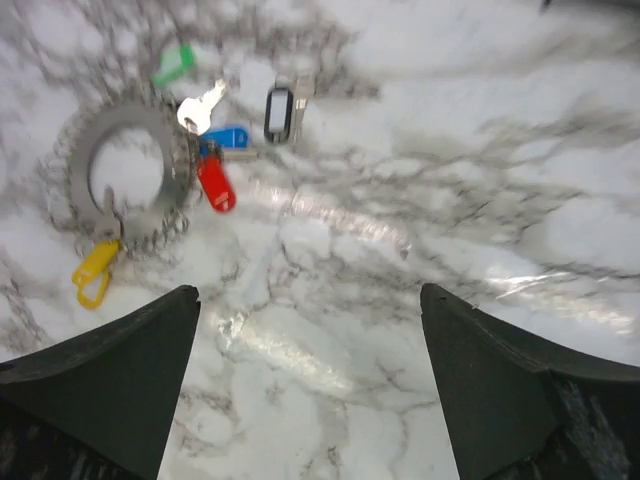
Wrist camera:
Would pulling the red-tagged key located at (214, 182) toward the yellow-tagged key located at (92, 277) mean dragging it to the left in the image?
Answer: Yes
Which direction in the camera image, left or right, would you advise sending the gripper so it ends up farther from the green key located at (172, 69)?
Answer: Right
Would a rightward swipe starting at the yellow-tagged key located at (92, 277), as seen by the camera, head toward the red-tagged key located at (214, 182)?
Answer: Yes
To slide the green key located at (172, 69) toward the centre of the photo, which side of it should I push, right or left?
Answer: Left
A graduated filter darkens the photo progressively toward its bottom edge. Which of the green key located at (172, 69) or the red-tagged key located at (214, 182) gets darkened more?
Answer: The red-tagged key
